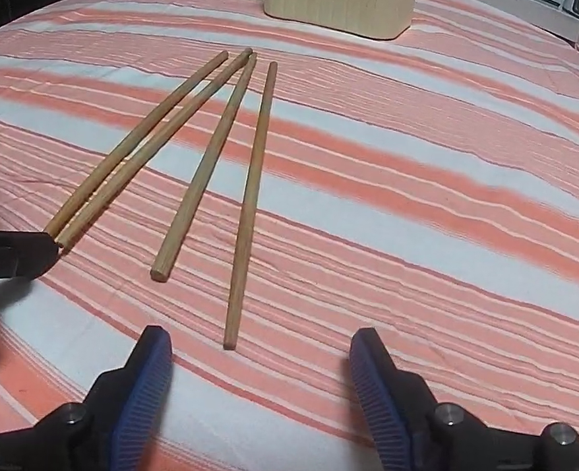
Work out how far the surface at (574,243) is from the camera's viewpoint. It's about 18.2 cm away.
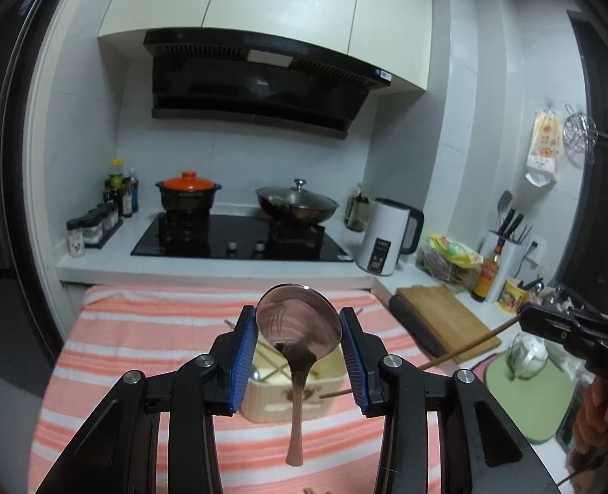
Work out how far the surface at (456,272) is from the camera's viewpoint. It's about 82.1 cm away.
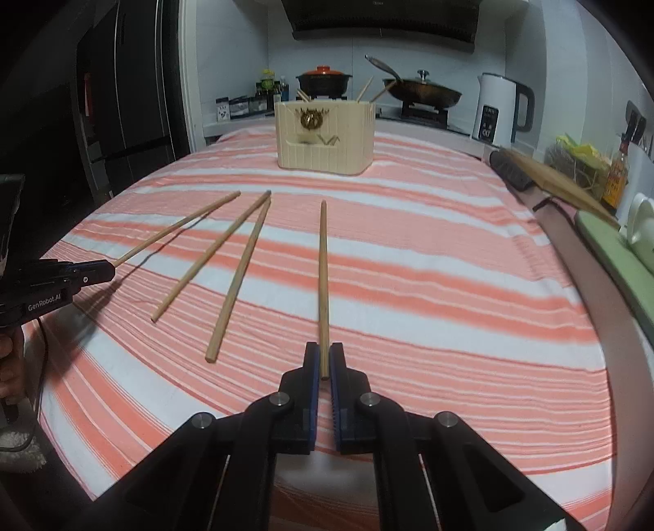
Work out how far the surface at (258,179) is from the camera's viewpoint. It's about 38.5 cm away.
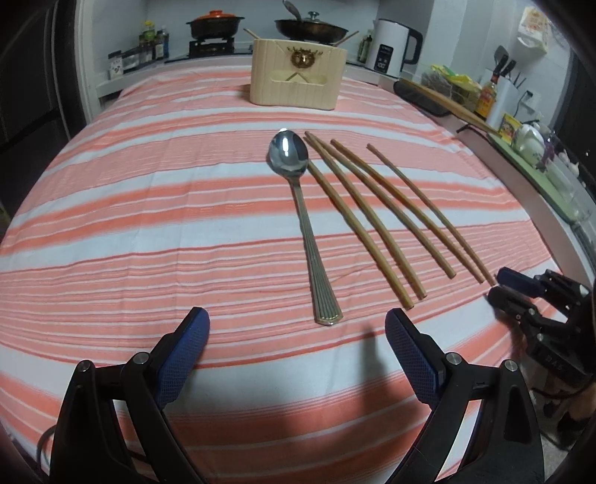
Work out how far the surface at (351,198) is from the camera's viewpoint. It's about 20.3 cm away.
